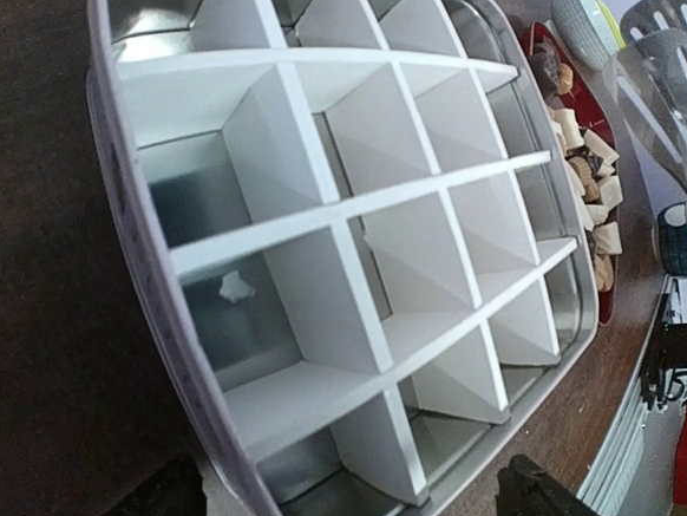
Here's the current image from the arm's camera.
I want to know how far the spot at (27, 405) is from the camera.
From the viewpoint of this photo, the spot at (27, 405) is 8.9 cm away.
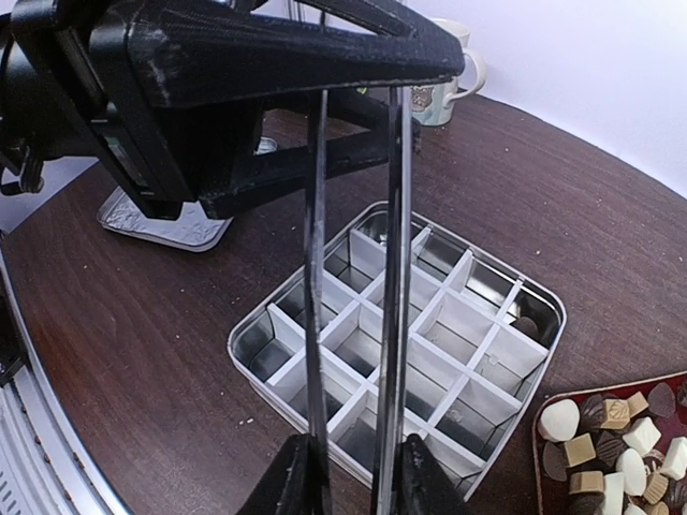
I want to know how far the spot at (214, 282) is from the camera.
From the viewpoint of this photo, the spot at (214, 282) is 32.5 cm away.
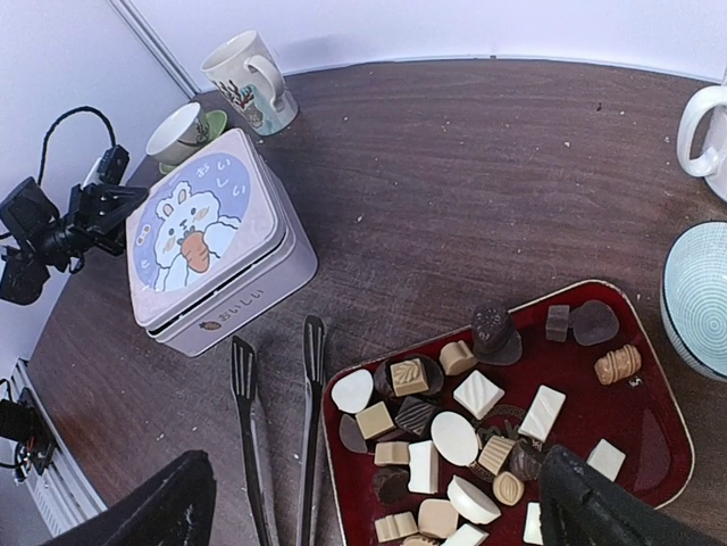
I want to know how far the spot at (420, 312) is from the camera.
From the viewpoint of this photo, the spot at (420, 312) is 31.0 cm away.
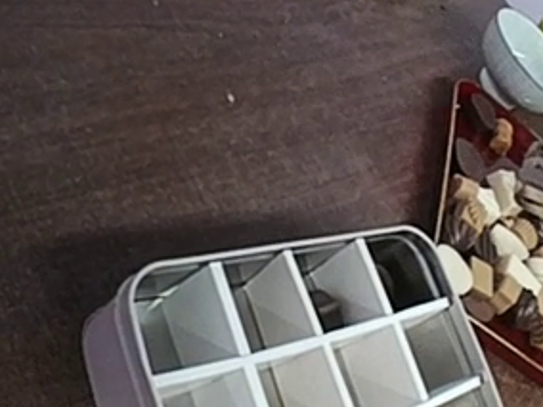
I want to know how far the spot at (350, 358) is from the camera.
From the viewpoint of this photo, the spot at (350, 358) is 32.4 cm away.
